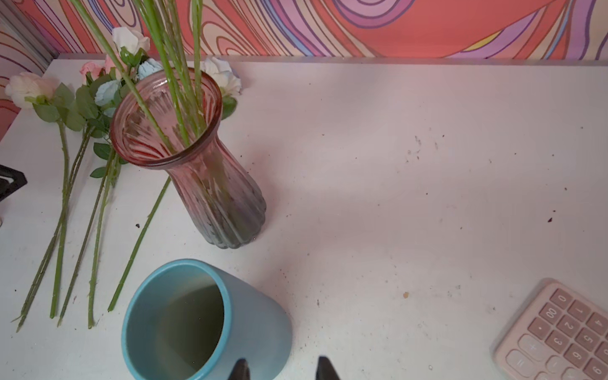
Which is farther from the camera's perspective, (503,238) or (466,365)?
(503,238)

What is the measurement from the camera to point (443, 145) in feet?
1.510

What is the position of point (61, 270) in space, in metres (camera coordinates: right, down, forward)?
(-0.384, 0.118, 0.406)

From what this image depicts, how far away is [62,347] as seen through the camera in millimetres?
353

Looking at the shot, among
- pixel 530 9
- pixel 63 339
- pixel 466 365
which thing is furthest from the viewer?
pixel 530 9

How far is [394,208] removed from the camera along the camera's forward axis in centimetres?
41.7

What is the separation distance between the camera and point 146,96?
26.0 cm

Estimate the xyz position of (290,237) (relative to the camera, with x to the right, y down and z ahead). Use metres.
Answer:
(-0.021, 0.066, 0.407)

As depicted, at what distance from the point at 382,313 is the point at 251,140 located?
327mm

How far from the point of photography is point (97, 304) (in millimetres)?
378

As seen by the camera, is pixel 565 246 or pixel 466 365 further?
pixel 565 246

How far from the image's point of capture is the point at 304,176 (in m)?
0.452

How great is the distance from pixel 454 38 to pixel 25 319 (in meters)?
0.816

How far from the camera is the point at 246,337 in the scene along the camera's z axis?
0.178 meters

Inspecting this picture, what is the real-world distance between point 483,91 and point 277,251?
1.367ft

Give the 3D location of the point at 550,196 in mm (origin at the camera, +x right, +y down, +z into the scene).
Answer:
(328, 11, 409)

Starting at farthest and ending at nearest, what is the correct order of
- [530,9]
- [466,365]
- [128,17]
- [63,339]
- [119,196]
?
[128,17] > [530,9] > [119,196] > [63,339] > [466,365]

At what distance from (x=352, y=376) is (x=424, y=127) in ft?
1.177

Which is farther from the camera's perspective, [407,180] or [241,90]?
[241,90]

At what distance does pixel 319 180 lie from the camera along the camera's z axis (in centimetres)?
44.8

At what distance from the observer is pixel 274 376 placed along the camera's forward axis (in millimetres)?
306

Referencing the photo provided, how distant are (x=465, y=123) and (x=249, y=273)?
397 millimetres

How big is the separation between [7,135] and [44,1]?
0.891ft
